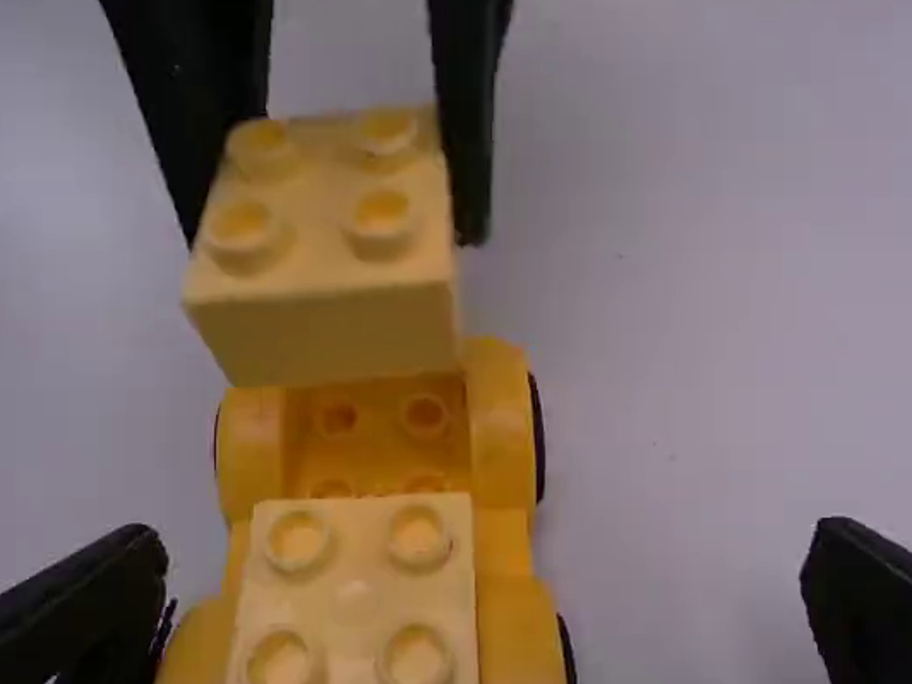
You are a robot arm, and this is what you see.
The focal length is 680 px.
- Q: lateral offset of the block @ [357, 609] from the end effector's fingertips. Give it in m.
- For the block @ [357, 609]: 0.017 metres to the left.
